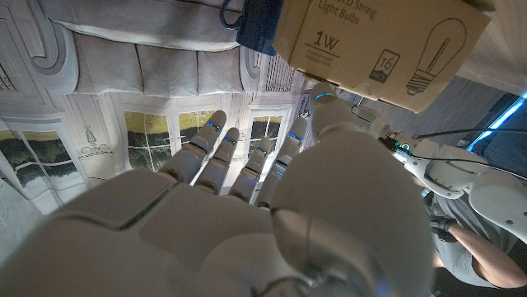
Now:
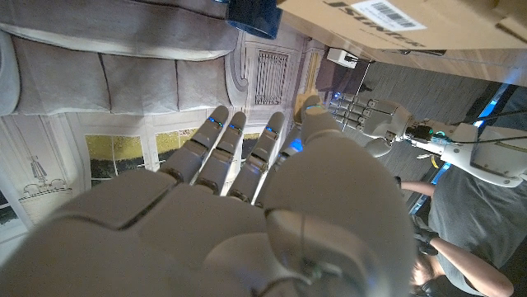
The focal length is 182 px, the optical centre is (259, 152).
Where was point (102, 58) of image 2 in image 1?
[137, 48]
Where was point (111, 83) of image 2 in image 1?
[144, 69]
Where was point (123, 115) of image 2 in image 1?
[153, 96]
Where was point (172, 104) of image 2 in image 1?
[193, 89]
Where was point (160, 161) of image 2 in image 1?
[182, 136]
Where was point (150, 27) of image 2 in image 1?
[176, 21]
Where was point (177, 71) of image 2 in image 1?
[198, 60]
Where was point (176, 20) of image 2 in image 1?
[198, 15]
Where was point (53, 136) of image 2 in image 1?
[100, 111]
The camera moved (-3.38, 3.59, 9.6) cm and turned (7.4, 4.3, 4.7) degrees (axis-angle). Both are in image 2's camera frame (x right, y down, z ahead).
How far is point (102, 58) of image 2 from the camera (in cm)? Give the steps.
In image 1: (137, 48)
Lens distortion: small, but non-square pixels can throw off triangulation
Depth by eye ~ 49.4 cm
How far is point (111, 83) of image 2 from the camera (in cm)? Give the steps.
In image 1: (144, 69)
Lens distortion: small, but non-square pixels can throw off triangulation
Depth by eye ~ 51.9 cm
